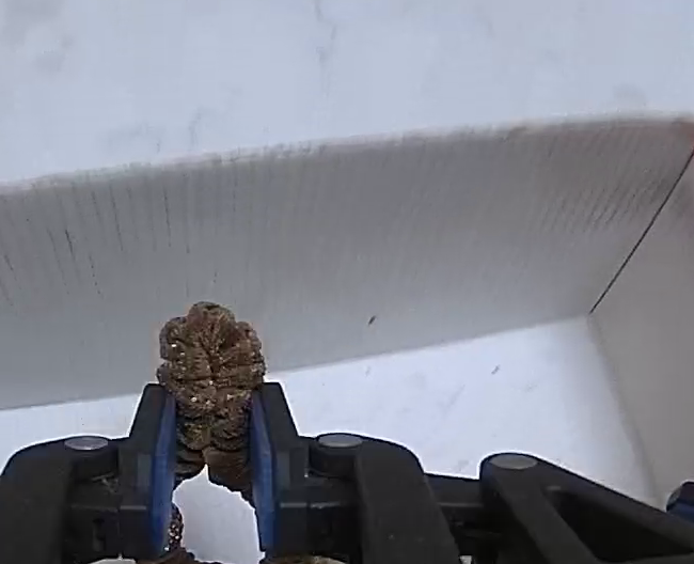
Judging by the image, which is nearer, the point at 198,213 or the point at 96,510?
the point at 96,510

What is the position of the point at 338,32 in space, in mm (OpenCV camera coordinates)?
(-2, -121, 376)

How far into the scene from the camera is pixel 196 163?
0.607 feet

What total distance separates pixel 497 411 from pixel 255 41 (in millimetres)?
205

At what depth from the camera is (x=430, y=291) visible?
0.858 ft

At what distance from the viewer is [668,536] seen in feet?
0.26

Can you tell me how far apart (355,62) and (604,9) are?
0.525 feet

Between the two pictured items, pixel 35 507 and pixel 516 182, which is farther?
pixel 516 182

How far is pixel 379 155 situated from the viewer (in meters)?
0.20

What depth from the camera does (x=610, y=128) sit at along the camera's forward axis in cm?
21.6

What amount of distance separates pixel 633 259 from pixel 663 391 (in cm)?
4.7

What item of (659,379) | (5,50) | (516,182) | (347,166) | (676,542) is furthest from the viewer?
(5,50)

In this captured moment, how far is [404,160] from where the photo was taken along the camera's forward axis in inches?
8.06

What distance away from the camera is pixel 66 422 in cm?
25.4

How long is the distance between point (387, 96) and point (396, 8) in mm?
66

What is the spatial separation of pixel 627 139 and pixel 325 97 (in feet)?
0.54

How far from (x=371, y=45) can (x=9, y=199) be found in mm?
239

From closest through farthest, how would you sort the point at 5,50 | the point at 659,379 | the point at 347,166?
1. the point at 347,166
2. the point at 659,379
3. the point at 5,50

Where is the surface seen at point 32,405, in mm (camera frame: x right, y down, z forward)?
(-105, 44, 254)

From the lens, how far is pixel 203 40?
362mm

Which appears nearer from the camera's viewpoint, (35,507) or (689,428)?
(35,507)

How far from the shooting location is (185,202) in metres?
0.19

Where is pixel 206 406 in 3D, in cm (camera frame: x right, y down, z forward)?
(-2.3, 2.1, 13.3)
